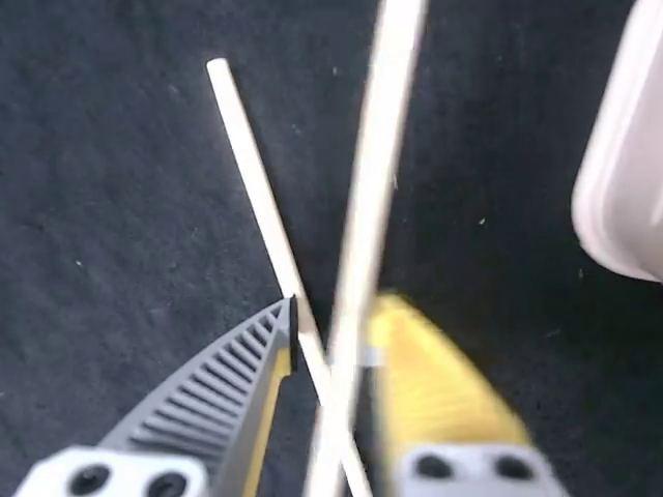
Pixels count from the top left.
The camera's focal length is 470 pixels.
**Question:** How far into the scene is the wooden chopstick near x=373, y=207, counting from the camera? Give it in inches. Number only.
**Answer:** 4.6

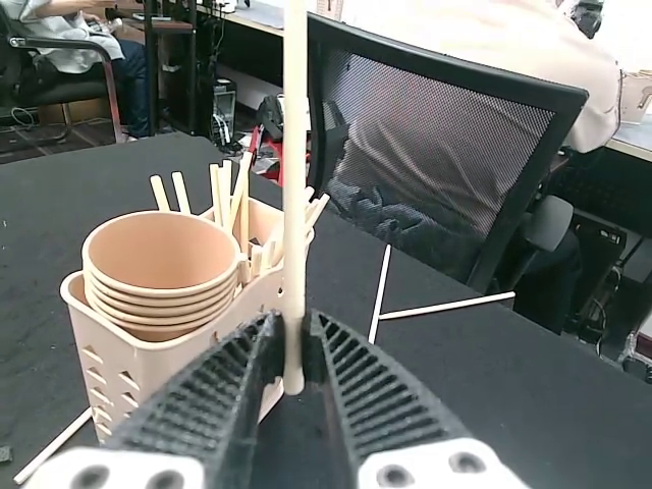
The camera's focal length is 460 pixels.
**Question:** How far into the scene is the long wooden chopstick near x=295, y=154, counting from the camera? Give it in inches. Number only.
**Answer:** 4.8

